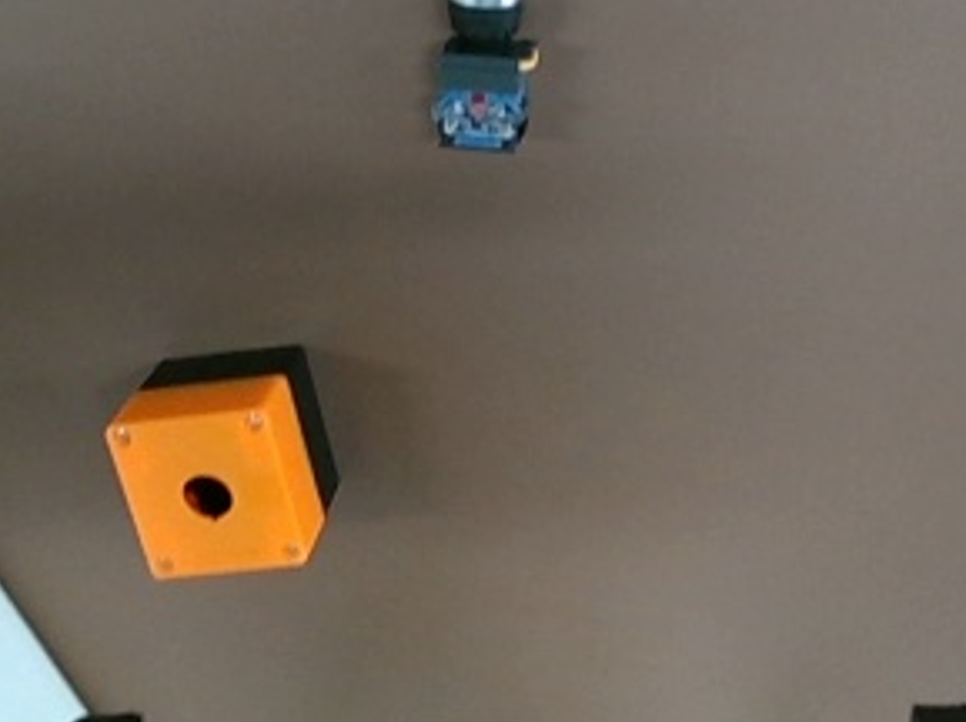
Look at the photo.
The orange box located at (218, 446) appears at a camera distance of fifty-five centimetres.
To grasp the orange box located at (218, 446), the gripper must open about nine centimetres.
